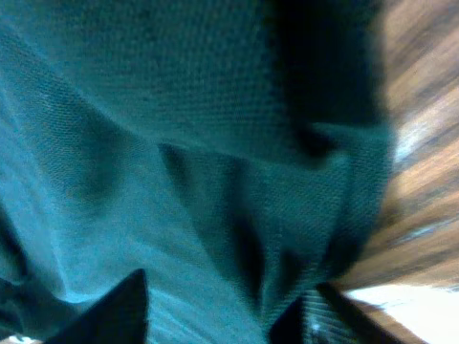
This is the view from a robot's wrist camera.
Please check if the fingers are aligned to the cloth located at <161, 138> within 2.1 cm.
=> No.
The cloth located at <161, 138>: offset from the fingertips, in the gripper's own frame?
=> Left by 1.8 cm / up by 4.5 cm / forward by 0.5 cm.
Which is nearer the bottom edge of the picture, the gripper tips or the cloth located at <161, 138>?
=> The gripper tips.
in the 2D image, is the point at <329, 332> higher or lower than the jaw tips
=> Lower.
